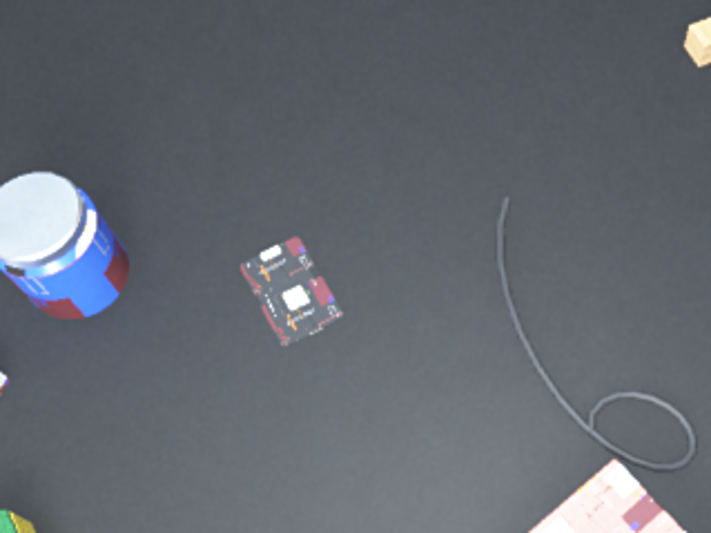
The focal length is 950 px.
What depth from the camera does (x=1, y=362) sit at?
2.531 ft

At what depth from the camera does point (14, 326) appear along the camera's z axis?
0.786 metres

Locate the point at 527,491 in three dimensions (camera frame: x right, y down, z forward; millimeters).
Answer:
(123, 161, 662)

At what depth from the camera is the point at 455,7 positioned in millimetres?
889

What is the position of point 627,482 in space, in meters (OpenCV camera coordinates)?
(0.179, 0.142, 0.602)

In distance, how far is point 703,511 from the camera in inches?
25.12

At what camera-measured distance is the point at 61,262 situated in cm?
71.2

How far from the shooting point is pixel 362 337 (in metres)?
0.739

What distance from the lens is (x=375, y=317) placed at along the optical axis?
0.746 metres

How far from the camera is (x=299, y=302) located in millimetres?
760

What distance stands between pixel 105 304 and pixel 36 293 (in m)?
0.056

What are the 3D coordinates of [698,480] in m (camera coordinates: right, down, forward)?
(0.244, 0.152, 0.649)

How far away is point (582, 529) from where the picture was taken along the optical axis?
59.2 centimetres
